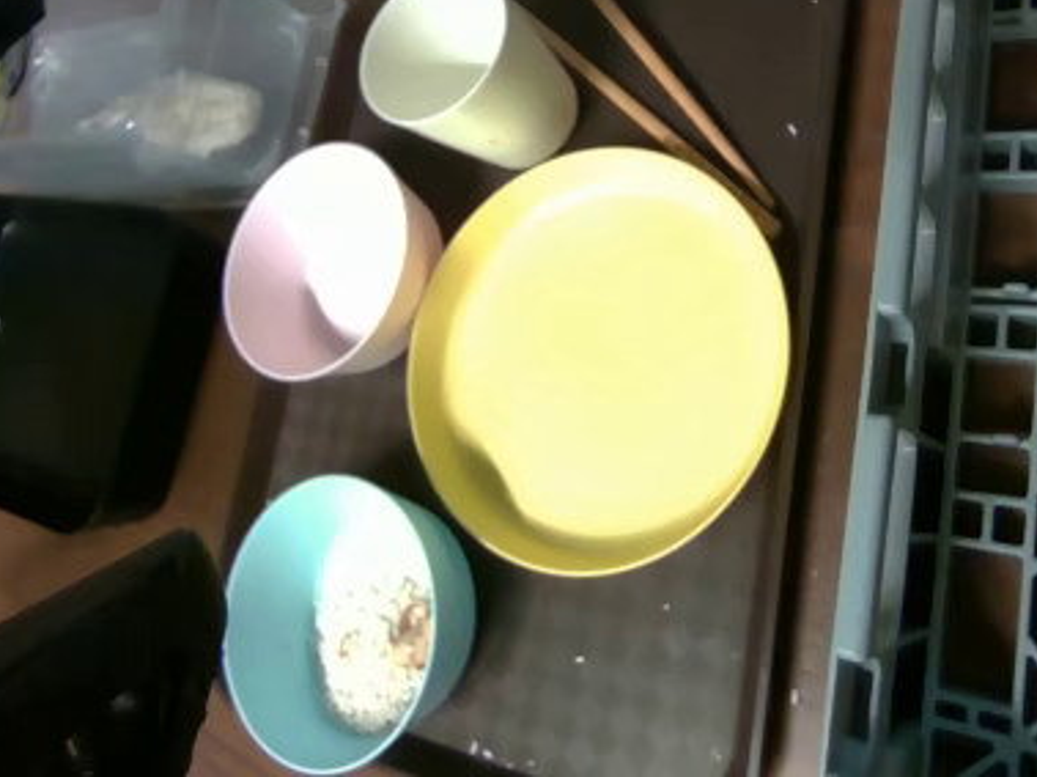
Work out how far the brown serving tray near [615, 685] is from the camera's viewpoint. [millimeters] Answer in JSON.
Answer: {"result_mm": 359}
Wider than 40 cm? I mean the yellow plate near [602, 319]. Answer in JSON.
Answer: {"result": false}
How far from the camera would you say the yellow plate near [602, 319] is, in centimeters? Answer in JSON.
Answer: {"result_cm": 40.0}
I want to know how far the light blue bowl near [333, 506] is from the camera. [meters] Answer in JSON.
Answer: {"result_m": 0.399}
